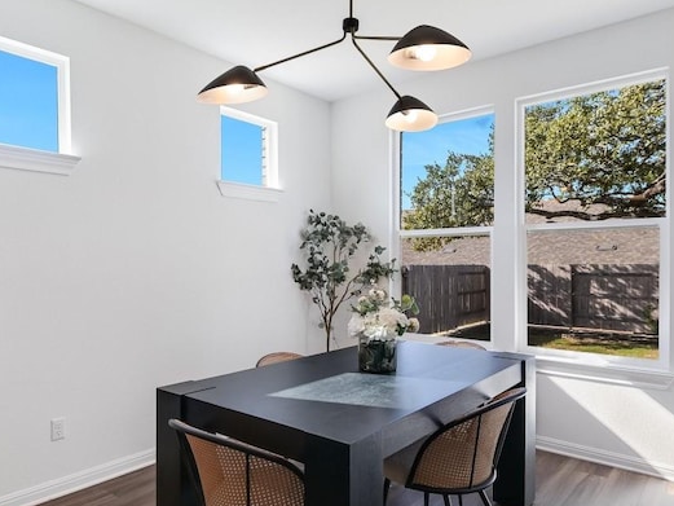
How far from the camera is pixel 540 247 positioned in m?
3.75

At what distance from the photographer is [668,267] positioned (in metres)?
3.21

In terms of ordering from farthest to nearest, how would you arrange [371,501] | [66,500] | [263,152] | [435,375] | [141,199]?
[263,152] > [141,199] > [66,500] > [435,375] > [371,501]

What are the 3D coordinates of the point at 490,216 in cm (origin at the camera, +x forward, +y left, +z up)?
(397, -121, 28)

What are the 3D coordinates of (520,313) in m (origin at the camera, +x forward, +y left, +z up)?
(3.79, -1.38, -0.46)

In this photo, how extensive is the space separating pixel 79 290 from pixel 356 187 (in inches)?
104

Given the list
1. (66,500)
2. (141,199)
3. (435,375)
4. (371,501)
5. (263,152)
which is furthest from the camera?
(263,152)

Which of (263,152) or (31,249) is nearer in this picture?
(31,249)

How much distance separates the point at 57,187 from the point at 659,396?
3885mm

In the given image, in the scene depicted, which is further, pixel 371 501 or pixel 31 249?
pixel 31 249

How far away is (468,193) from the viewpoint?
412 cm

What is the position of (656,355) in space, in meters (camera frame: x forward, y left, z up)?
(3.28, -2.07, -0.67)

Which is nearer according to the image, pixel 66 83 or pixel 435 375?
pixel 435 375

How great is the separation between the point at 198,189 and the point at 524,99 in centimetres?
252

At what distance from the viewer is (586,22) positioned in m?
3.37

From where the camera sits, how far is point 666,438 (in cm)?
314

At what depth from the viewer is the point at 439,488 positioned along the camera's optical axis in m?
1.96

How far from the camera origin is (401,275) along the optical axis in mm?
4532

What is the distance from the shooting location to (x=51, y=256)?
281 centimetres

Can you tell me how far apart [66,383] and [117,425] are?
1.48 ft

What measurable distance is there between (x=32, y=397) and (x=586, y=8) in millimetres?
4023

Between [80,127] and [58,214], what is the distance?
0.55m

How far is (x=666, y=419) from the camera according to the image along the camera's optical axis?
10.3 feet
